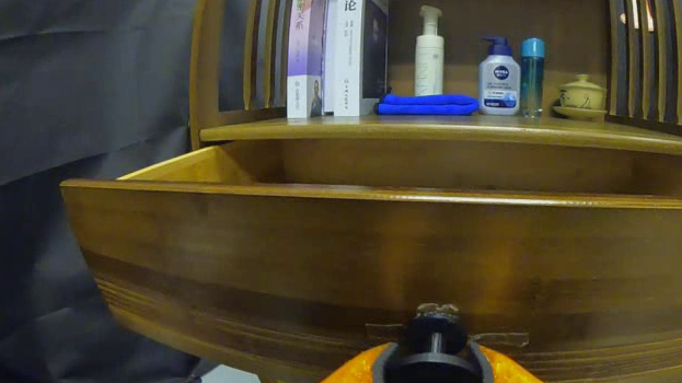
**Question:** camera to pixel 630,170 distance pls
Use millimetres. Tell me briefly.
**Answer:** The camera sees pixel 630,170 at a depth of 338 mm.

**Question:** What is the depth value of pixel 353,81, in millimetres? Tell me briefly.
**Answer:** Looking through the camera, pixel 353,81 is about 452 mm away.

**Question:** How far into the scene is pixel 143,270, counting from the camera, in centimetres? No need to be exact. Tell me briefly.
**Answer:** Pixel 143,270 sits 21 cm from the camera.

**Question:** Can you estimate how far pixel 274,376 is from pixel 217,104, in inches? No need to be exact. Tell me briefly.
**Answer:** Measured in 3D, the distance from pixel 217,104 to pixel 274,376 is 14 in.

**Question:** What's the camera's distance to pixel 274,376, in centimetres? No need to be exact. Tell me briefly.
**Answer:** The distance between the lens and pixel 274,376 is 20 cm.

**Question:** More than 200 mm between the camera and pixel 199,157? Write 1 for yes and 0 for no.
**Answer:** 1

